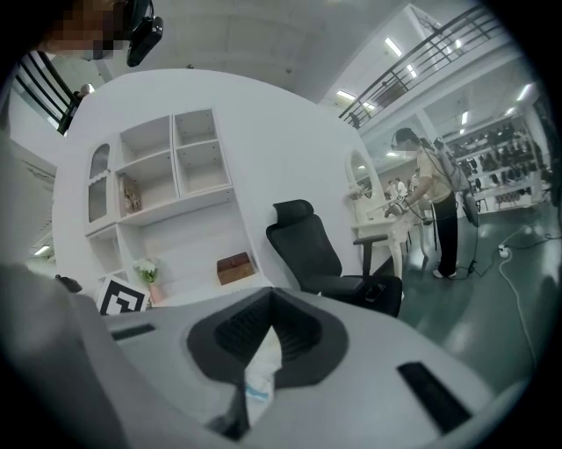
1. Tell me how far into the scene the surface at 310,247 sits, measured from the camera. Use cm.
89.5 centimetres
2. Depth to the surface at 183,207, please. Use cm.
66.9 centimetres
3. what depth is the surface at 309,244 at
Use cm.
90.4 centimetres
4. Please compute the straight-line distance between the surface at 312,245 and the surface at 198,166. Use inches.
38.7 inches
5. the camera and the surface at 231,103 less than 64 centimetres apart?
no
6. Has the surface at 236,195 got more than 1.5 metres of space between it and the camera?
no
